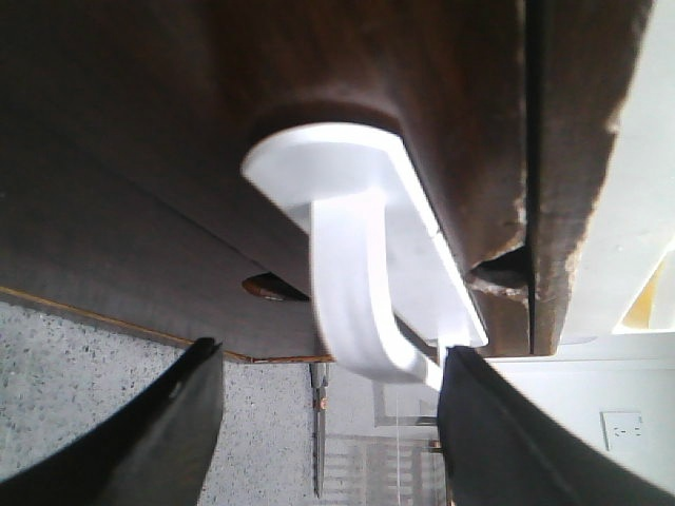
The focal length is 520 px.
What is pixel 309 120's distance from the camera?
0.089m

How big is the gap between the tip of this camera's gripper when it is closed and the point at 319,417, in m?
0.415

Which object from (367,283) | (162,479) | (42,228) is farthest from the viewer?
(42,228)

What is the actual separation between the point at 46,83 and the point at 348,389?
0.561 m

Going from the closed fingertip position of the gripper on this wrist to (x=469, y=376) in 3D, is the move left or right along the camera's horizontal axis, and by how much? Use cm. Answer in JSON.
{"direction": "right", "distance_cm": 2.5}

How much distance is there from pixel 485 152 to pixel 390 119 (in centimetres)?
2.2

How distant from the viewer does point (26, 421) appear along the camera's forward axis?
0.215 m

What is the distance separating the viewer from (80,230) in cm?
14.0

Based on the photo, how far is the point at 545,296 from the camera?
18.5cm

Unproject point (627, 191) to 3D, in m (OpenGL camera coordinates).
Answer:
(0.070, 0.010, -0.128)

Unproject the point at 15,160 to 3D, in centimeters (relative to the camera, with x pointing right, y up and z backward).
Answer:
(-6.5, 1.4, -10.6)

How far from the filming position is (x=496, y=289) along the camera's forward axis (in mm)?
187

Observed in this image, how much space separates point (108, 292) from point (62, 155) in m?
0.105

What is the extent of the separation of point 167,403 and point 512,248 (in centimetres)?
10.1

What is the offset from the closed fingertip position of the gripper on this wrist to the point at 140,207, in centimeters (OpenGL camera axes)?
(-4.7, 3.9, -0.9)

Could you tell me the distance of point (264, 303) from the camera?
0.209 meters

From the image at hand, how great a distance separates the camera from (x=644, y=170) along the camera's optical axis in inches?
4.69

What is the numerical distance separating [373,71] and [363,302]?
0.042 metres

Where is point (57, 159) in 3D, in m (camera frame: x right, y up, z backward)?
(-0.056, 0.015, -0.105)

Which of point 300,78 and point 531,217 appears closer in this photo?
point 300,78

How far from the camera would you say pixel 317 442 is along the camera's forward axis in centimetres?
49.6

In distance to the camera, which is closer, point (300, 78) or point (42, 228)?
point (300, 78)

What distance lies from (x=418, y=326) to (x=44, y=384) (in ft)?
0.528

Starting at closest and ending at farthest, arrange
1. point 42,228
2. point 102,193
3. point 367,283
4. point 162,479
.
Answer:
1. point 162,479
2. point 367,283
3. point 102,193
4. point 42,228

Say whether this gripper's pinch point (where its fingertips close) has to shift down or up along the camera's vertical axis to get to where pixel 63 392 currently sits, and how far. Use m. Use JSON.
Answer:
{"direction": "down", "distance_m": 0.038}

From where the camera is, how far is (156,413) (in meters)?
0.080

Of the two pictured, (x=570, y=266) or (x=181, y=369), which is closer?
(x=181, y=369)
